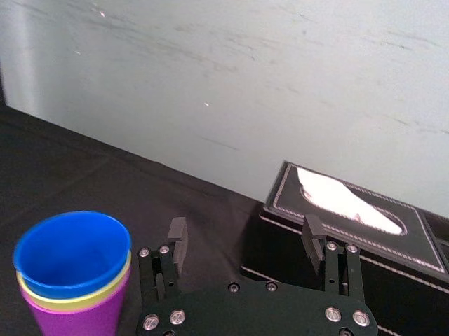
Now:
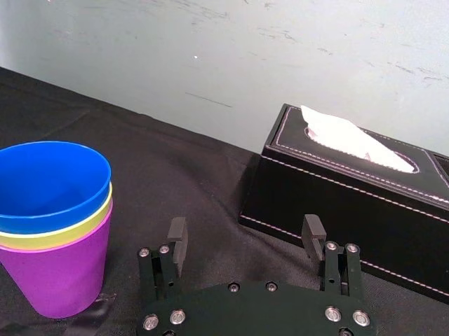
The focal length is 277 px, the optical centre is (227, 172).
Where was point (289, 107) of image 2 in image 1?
[289, 164]
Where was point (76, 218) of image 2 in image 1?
[100, 286]
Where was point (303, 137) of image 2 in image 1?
[299, 198]
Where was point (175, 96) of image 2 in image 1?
[187, 138]
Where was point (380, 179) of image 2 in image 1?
[367, 242]
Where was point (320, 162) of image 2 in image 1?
hidden
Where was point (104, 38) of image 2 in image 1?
[124, 86]
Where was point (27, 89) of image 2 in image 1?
[54, 138]
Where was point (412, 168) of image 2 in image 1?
[400, 229]
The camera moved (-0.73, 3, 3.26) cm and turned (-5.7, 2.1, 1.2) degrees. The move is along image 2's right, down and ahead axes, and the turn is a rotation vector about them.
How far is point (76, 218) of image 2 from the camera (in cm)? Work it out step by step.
Same point in image 1: (100, 286)
Lens distortion: small
Corrected for the turn = (100, 286) rotated by (5.7, -2.1, -1.2) degrees = (94, 259)
Shift in y = 259 - 218 = 41 px
Pixels from centre = 259 - 172 = 87 px
Depth = (focal length * move down - pixels from centre * move ahead) / shift = (277 * 3 - 87 * 3.26) / 41 = (831 - 283.62) / 41 = 547.38 / 41 = 13.4 cm
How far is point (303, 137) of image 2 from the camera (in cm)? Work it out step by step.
Same point in image 1: (299, 198)
Lens distortion: small
Corrected for the turn = (299, 198) rotated by (5.7, -2.1, -1.2) degrees = (288, 169)
Shift in y = 169 - 137 = 32 px
Pixels from centre = 169 - 172 = -3 px
Depth = (focal length * move down - pixels from centre * move ahead) / shift = (277 * 3 - (-3) * 3.26) / 32 = (831 - (-9.78)) / 32 = 840.78 / 32 = 26.3 cm
